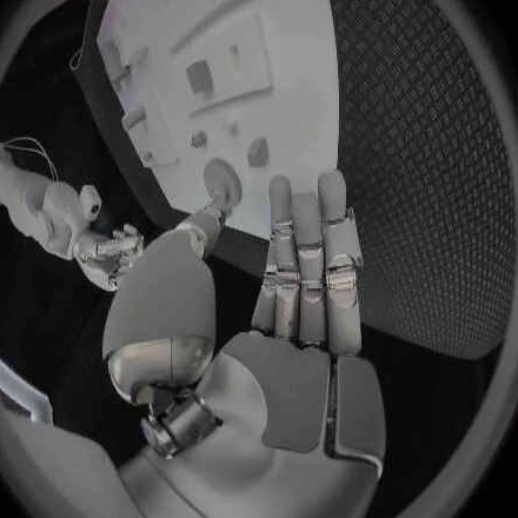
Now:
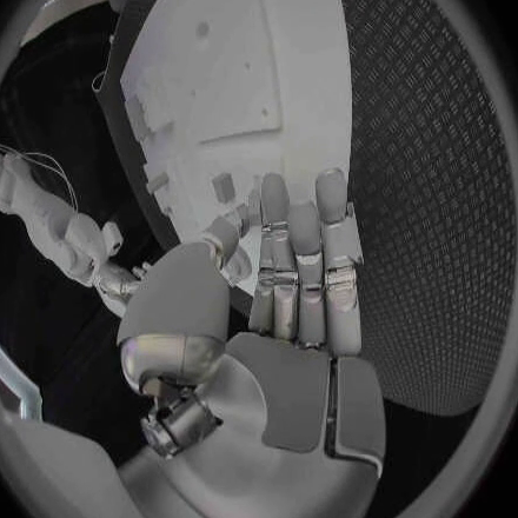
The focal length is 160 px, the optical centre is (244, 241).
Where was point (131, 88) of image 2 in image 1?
[106, 35]
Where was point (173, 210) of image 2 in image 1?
[154, 155]
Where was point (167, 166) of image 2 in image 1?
[144, 101]
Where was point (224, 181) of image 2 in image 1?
[199, 67]
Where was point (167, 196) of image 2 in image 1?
[146, 136]
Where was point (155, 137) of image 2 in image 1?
[131, 73]
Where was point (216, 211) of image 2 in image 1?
[195, 126]
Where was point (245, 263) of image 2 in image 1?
[231, 179]
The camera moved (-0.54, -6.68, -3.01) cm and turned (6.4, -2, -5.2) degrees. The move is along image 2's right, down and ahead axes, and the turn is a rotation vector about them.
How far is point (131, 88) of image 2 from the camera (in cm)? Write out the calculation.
In image 1: (106, 35)
Lens distortion: too large to triangulate
Estimated depth ≈ 18.6 cm
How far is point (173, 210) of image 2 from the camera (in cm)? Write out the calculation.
In image 1: (154, 155)
Lens distortion: too large to triangulate
Estimated depth ≈ 29.8 cm
